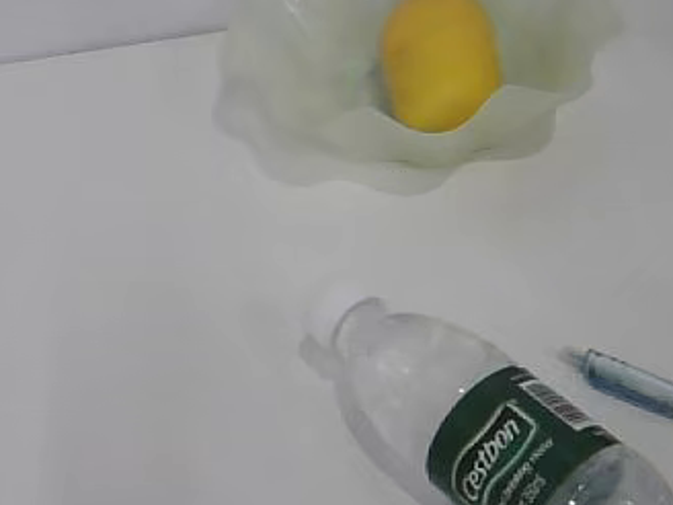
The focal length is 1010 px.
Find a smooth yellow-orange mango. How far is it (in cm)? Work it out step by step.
Pixel: (440, 40)
Opposite edges: (382, 67), (495, 48)
Size in pixels = √((495 − 382)² + (67 − 48)²) = 115 px
Real size ≈ 6.3 cm
Distance from the camera = focal length × real size ÷ size in pixels = 1010 × 6.3 ÷ 115 = 55.3 cm
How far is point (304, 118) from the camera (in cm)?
55.0
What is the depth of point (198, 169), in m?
0.560
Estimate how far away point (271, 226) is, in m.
0.528
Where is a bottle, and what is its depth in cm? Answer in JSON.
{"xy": [571, 501], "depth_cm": 35.2}
